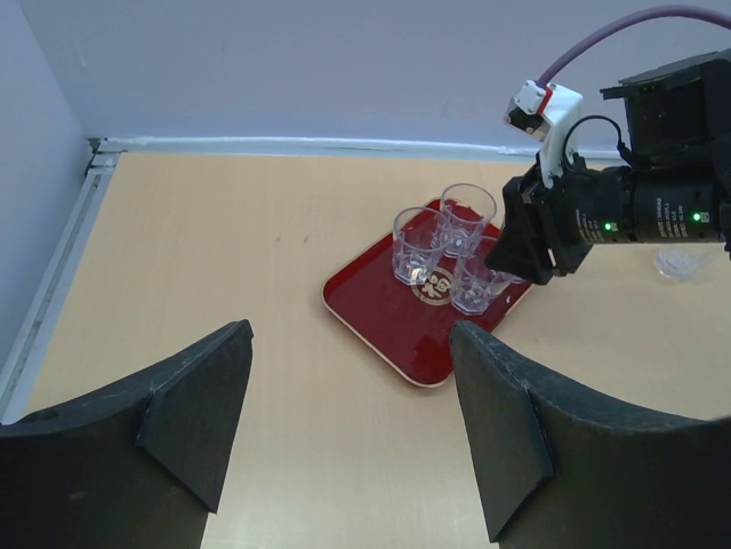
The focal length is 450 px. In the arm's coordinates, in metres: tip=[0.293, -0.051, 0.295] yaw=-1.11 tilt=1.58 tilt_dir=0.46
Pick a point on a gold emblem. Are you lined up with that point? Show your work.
Gold emblem: at (432, 292)
Spot straight below the gripper: (330, 518)
Error right in the picture ≈ 0.103 m
Error up in the picture ≈ 0.232 m
Picture right, in the arm's axes = (cos(yaw), sin(yaw)) = (cos(-1.11), sin(-1.11)) = (0.445, -0.896)
Picture up, in the arm's axes = (-sin(yaw), cos(yaw)) = (0.896, 0.445)
Move = error right × picture right + error up × picture up = 0.103 × (0.445, -0.896) + 0.232 × (0.896, 0.445) = (0.254, 0.011) m
Target = tip + move = (0.293, -0.051) + (0.254, 0.011) = (0.547, -0.040) m
Distance to move = √(0.254² + 0.011²) = 0.254 m
Lined up (within 0.02 m)? 0.254 ≥ 0.02, so no
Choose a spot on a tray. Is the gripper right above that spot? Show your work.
Tray: at (402, 320)
Spot straight below the gripper: (330, 518)
Error right in the picture ≈ 0.067 m
Error up in the picture ≈ 0.192 m
Picture right, in the arm's axes = (cos(yaw), sin(yaw)) = (cos(-1.11), sin(-1.11)) = (0.445, -0.896)
Picture up, in the arm's axes = (-sin(yaw), cos(yaw)) = (0.896, 0.445)
Move = error right × picture right + error up × picture up = 0.067 × (0.445, -0.896) + 0.192 × (0.896, 0.445) = (0.202, 0.025) m
Target = tip + move = (0.293, -0.051) + (0.202, 0.025) = (0.495, -0.026) m
Distance to move = √(0.202² + 0.025²) = 0.204 m
Lined up (within 0.02 m)? 0.204 ≥ 0.02, so no
